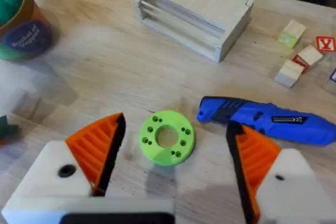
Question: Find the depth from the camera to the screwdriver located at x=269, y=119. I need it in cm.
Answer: 33.3

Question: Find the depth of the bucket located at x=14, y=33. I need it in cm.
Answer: 38.6

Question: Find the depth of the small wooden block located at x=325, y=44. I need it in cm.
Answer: 38.5

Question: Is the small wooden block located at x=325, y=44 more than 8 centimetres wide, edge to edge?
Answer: Nope

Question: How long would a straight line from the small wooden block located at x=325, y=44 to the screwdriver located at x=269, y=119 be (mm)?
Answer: 177

